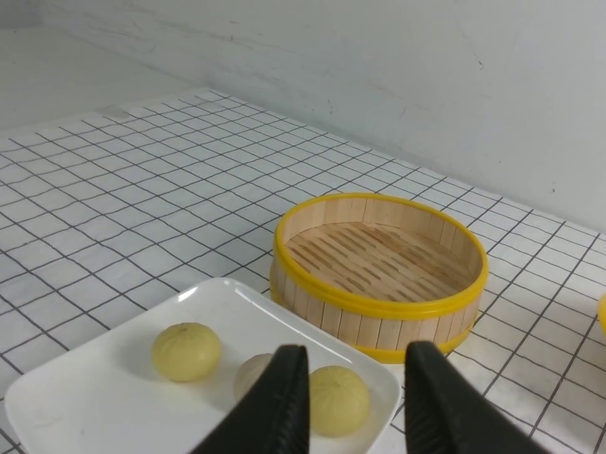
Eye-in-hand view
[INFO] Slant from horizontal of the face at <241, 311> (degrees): 11
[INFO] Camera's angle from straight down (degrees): 61
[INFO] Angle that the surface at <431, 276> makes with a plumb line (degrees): 90
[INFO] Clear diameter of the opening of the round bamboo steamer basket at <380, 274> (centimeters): 21
